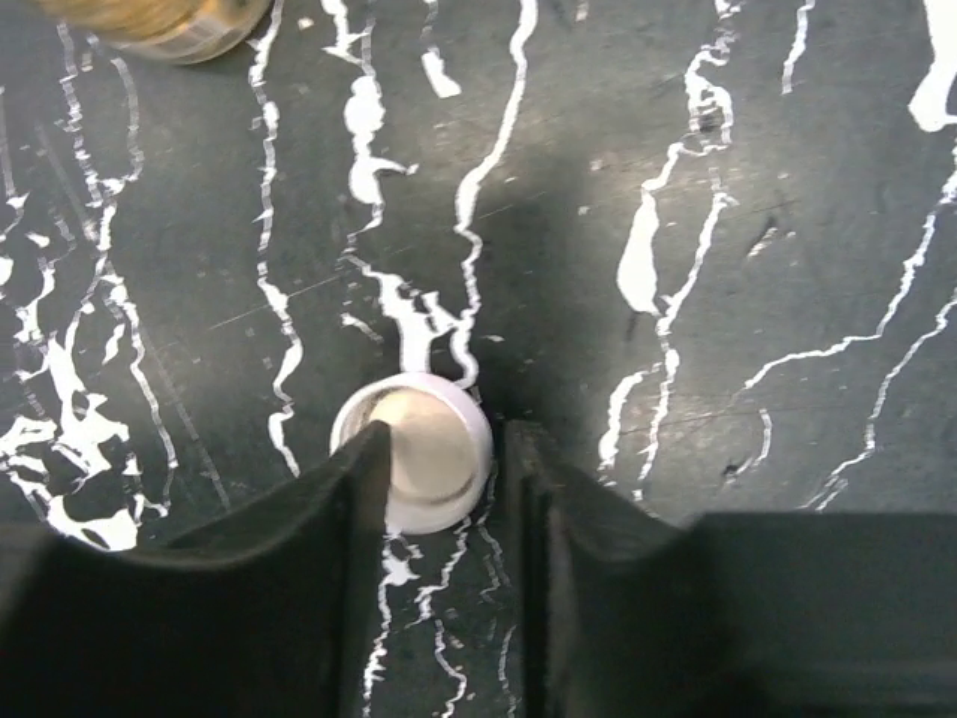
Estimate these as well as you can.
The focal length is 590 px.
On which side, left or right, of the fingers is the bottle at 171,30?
Left.
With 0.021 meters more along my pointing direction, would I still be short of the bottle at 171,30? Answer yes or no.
Yes.
